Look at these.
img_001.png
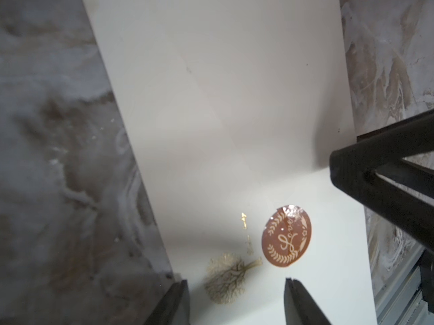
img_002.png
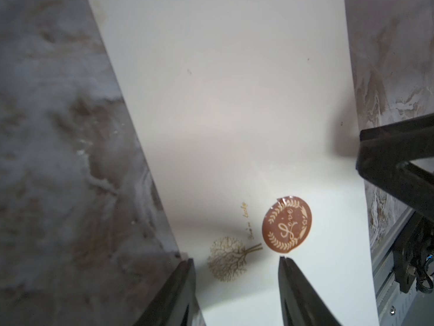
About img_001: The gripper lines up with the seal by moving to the right.
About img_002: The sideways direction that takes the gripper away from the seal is left.
